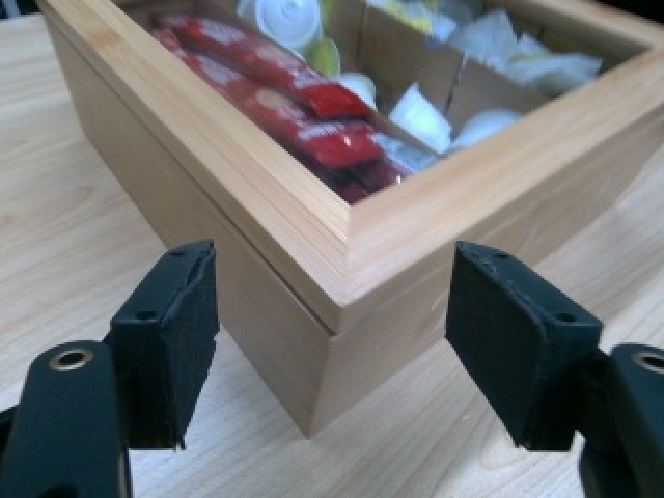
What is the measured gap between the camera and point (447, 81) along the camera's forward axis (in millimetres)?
230

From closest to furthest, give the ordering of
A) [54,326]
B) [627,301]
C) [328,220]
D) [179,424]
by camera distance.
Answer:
1. [179,424]
2. [328,220]
3. [54,326]
4. [627,301]

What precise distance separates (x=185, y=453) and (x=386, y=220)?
0.112m

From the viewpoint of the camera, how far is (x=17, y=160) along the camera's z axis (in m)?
0.243

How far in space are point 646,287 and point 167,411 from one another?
24.9 cm

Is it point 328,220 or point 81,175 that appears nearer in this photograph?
point 328,220

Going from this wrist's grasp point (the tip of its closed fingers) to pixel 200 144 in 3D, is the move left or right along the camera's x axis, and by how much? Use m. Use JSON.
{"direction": "left", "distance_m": 0.039}

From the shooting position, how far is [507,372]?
0.262 ft

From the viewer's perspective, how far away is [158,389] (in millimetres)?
68

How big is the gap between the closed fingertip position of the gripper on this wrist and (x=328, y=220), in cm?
1.5

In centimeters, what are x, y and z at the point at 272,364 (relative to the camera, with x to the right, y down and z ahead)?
(-2.1, 4.1, 16.0)

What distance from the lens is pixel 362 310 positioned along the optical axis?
0.110 metres

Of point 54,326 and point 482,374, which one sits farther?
point 54,326

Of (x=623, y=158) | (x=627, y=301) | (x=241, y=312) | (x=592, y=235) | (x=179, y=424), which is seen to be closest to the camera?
(x=179, y=424)

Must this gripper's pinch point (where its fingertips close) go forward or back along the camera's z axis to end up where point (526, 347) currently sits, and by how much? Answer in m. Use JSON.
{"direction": "back", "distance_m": 0.039}

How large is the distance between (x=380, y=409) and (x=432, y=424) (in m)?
0.020

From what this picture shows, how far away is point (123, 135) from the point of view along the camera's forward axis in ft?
0.619

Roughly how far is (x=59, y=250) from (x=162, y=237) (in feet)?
0.168

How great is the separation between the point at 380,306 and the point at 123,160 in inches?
6.19

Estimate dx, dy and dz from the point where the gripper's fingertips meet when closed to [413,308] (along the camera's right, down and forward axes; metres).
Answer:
(0.026, 0.011, 0.028)

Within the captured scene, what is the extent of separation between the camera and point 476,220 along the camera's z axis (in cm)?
12.4

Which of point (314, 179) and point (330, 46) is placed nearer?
point (314, 179)

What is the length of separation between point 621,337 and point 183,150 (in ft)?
0.679

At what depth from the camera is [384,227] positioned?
0.118m

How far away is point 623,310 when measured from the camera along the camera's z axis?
0.228 meters

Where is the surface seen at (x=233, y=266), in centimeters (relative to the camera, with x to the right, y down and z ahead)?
(-3.3, 0.6, 14.6)

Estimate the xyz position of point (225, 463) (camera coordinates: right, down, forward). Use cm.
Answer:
(-3.8, 7.7, 15.8)
